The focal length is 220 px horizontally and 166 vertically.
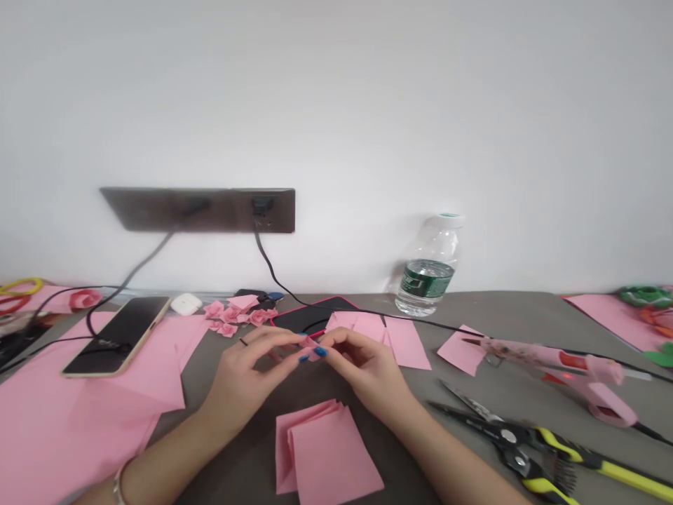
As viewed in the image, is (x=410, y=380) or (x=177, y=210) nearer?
(x=177, y=210)

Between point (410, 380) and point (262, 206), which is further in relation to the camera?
point (410, 380)

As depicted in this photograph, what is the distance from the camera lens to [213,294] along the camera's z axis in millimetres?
391

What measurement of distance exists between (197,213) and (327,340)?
0.274m

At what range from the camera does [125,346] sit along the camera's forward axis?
25.6cm

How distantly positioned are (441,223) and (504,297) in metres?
0.290

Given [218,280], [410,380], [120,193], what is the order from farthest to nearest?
[218,280] → [410,380] → [120,193]

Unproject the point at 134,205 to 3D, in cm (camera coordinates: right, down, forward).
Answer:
(-26.8, -8.4, 24.4)

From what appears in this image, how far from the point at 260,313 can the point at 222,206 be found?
231mm

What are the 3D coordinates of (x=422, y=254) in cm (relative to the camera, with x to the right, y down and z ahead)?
(12.2, 0.5, 35.5)

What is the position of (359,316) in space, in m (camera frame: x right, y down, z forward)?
(0.035, 0.138, 0.372)

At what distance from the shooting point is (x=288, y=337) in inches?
9.11

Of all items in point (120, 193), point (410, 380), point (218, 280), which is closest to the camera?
point (120, 193)

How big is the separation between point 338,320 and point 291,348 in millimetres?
109

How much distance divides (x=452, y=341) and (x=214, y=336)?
1.141 ft

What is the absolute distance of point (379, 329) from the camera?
1.169 feet

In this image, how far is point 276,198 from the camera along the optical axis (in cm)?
27.9

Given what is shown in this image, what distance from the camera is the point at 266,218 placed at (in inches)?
11.60

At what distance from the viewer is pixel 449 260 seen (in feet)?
1.122

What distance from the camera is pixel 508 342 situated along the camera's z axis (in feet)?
1.048

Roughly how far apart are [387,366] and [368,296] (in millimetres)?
208

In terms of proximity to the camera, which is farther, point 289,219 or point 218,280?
point 218,280

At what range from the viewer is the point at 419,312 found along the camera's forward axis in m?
0.415
